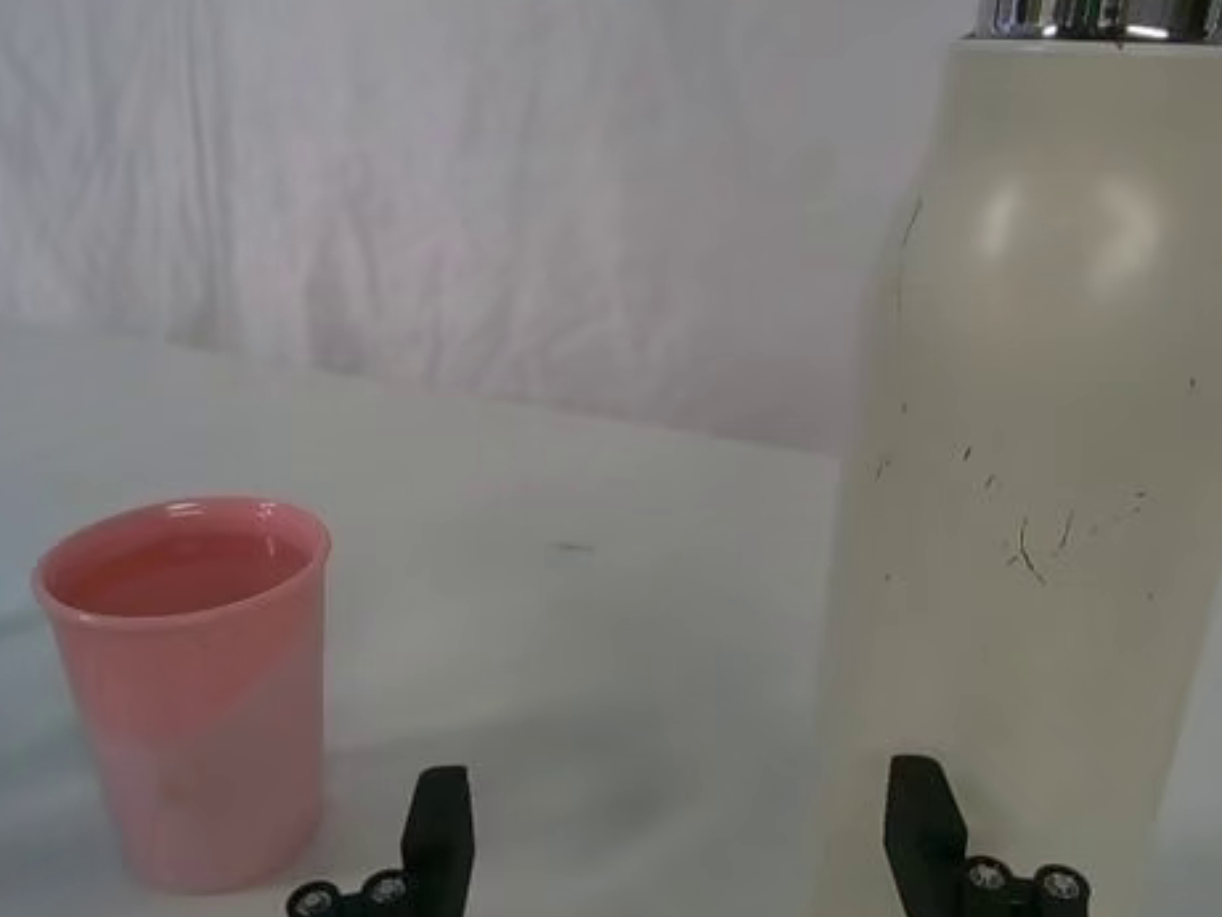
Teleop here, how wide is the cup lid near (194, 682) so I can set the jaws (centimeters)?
5.8 cm
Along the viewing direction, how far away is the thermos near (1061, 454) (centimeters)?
15.2 cm
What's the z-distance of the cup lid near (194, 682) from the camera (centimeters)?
23.6 cm
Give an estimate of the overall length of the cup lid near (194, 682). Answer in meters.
0.099 m
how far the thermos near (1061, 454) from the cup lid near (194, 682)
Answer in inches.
7.5 in
